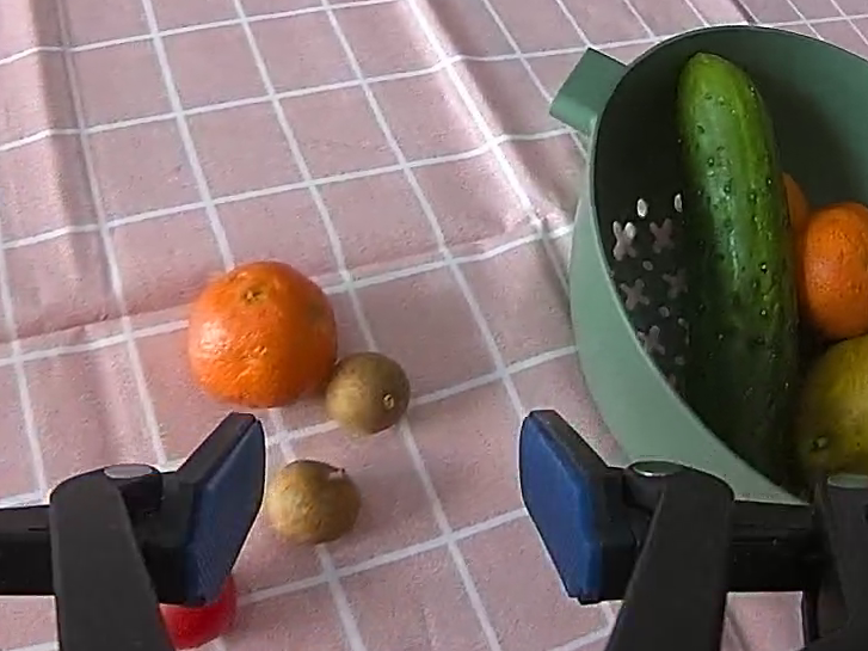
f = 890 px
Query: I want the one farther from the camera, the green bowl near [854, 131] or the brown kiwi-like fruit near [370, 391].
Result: The green bowl
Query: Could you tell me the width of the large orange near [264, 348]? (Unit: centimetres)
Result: 4 centimetres
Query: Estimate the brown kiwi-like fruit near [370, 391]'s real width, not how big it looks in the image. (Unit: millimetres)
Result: 24 millimetres
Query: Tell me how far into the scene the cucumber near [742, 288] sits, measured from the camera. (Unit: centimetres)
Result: 27 centimetres
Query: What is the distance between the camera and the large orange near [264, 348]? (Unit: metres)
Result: 0.25 metres
